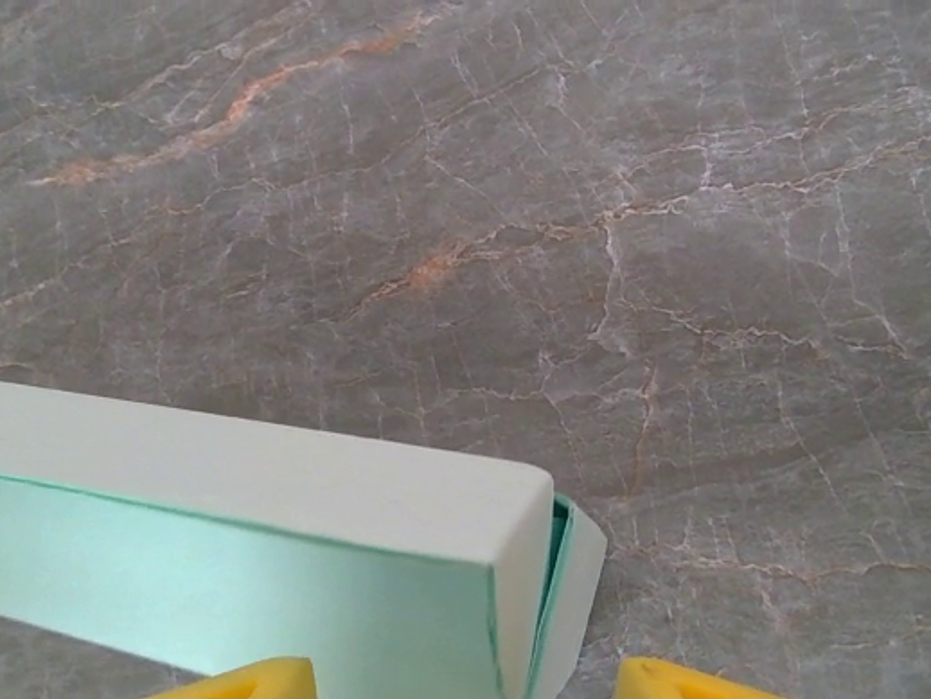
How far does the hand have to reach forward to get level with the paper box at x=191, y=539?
2.7 cm
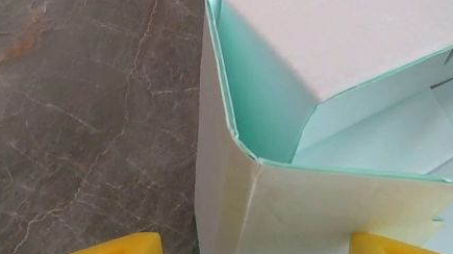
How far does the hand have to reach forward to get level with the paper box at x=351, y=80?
0.6 cm
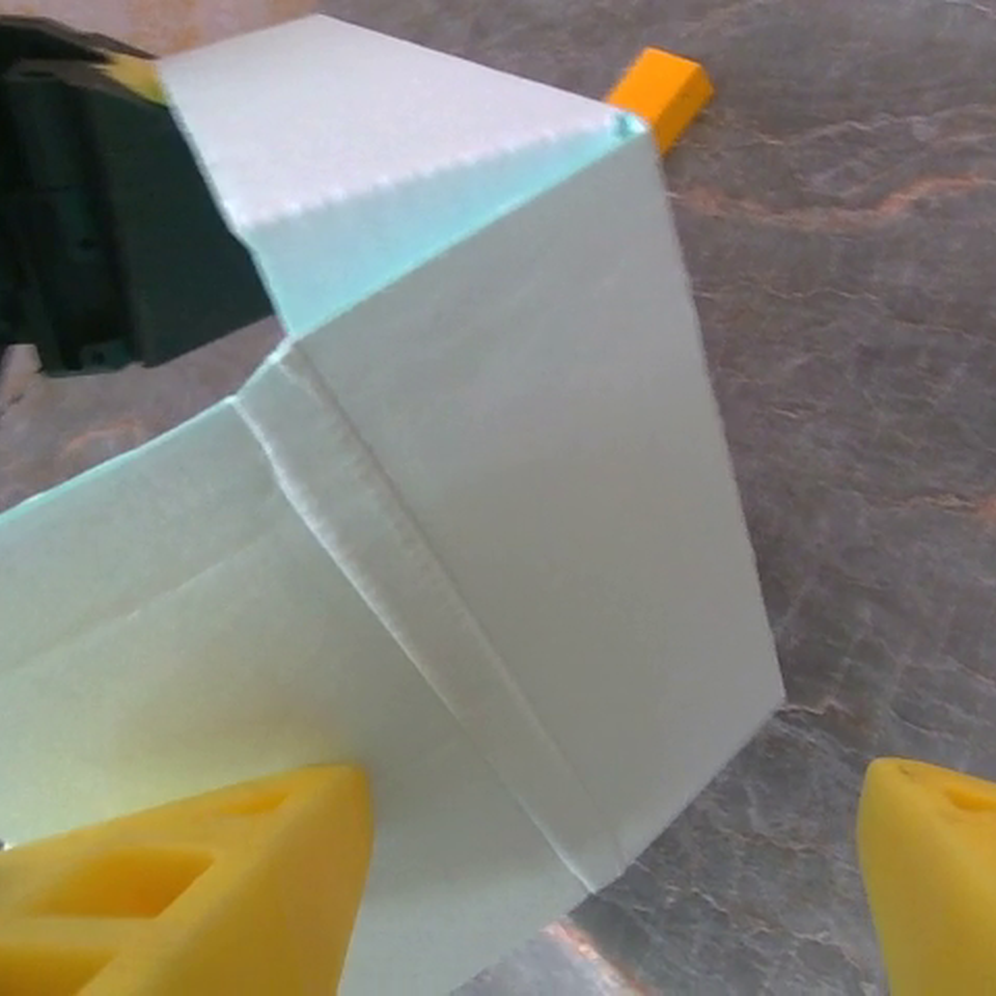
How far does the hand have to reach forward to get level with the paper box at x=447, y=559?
0.8 cm
